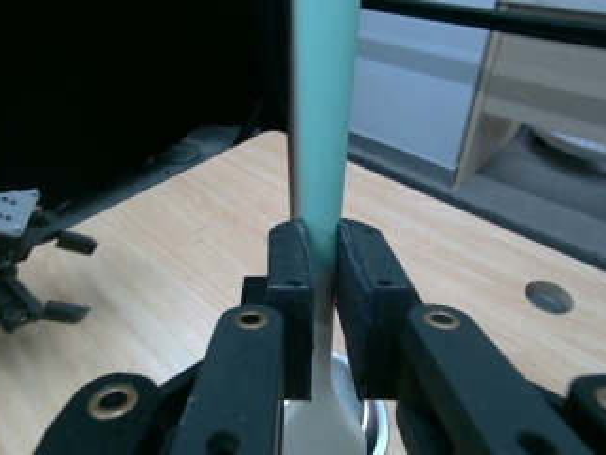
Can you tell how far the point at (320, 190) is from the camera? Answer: Roughly 0.094m.
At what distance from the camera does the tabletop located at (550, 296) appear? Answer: Roughly 0.484m.
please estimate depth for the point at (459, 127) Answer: Roughly 1.575m.
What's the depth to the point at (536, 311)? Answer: Roughly 0.467m.
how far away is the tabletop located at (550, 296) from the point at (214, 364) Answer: Roughly 0.522m.
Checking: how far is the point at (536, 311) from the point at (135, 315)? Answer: Roughly 0.454m.
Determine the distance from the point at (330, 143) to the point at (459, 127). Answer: Roughly 1.636m.
